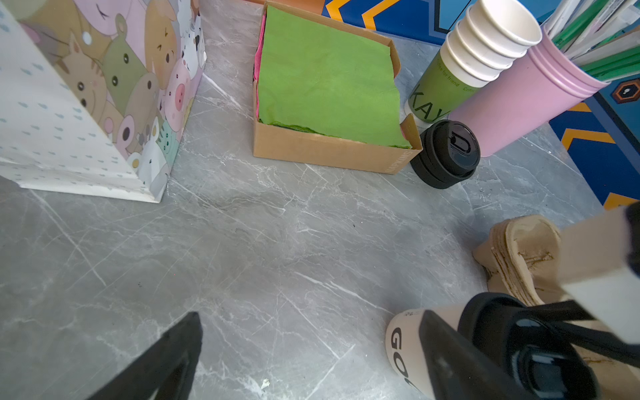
Relative to the camera, the cup at (401, 343) sits at a depth of 20.9 centimeters.
The range from the camera to the spot at pixel (164, 266) is 20.6 centimeters.
Measured from the camera, the spot at pixel (313, 199) is 27.7 centimeters away.
Along the camera's viewing axis, the spot at pixel (121, 193) is 20.1 centimeters out.
The spot at pixel (119, 342) has a depth from the camera of 17.9 centimeters.
Looking at the spot at pixel (98, 136) and the spot at pixel (444, 258), the camera sits closer to the spot at pixel (98, 136).
